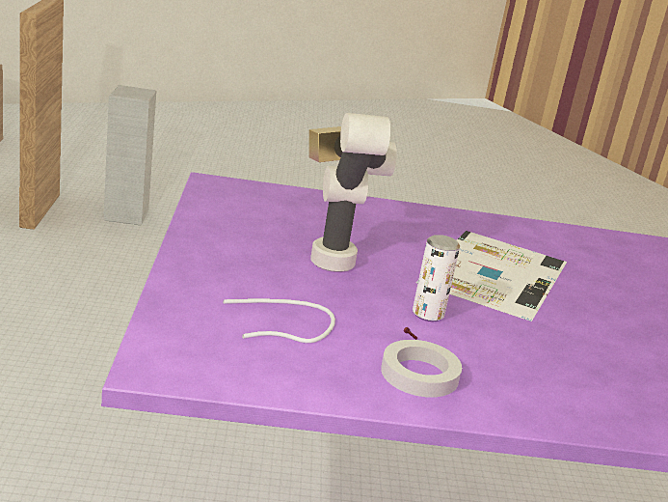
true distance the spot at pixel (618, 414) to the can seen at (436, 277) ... 0.3m
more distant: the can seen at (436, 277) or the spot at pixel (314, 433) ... the spot at pixel (314, 433)
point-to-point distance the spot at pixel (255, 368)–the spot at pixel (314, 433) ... 1.3m
